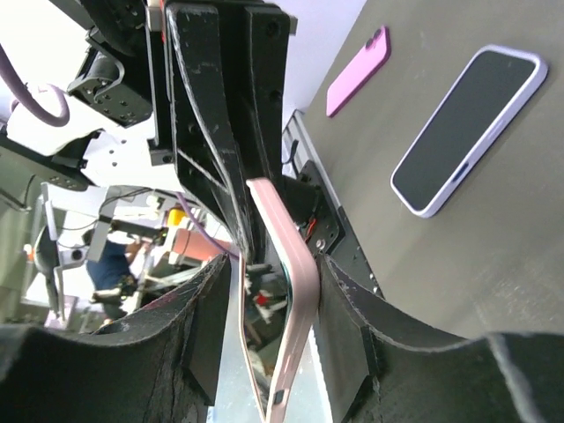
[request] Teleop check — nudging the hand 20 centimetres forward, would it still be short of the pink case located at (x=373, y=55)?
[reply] yes
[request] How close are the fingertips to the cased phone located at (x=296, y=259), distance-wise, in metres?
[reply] 0.020 metres
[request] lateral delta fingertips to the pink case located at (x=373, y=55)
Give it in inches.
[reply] 5.4 inches to the right
